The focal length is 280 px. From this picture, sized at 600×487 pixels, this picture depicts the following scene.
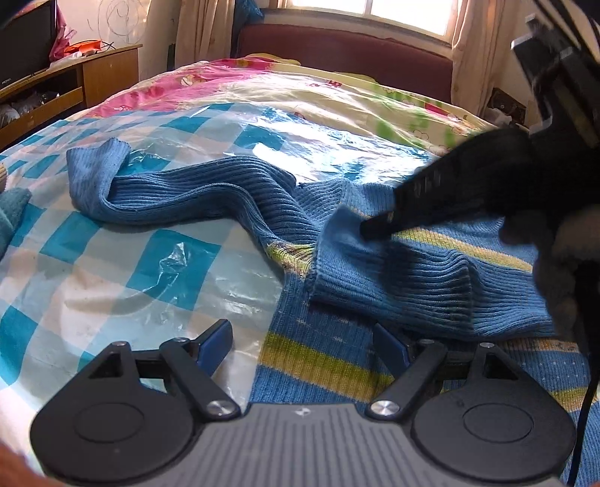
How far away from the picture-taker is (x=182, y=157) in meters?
0.285

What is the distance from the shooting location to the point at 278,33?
153.2cm

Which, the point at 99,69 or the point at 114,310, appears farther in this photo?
the point at 99,69

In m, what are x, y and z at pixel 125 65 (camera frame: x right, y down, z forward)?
(-0.812, -0.896, 0.852)

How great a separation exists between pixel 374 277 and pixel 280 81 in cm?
73.4

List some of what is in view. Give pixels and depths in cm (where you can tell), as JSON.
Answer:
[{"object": "wooden cabinet", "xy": [94, 71]}, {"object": "checked bed cover", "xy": [113, 262], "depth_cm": 17.3}, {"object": "long ribbed sleeve", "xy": [180, 199], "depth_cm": 20.1}]

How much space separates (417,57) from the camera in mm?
1435

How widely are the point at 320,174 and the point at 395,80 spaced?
1804 mm

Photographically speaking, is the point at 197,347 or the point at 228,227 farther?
the point at 228,227

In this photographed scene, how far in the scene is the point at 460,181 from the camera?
101 mm

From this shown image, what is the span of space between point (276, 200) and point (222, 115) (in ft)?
0.798

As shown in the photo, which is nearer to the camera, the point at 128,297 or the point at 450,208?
the point at 450,208

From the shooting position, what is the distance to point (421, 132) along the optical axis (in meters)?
0.509

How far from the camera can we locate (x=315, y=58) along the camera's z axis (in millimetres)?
1594

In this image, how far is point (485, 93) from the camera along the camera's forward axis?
4.459ft

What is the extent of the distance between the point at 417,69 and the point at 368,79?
39.9 centimetres

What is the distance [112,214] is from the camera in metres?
0.183

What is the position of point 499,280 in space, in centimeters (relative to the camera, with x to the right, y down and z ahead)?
(17.3, 1.7, 20.1)
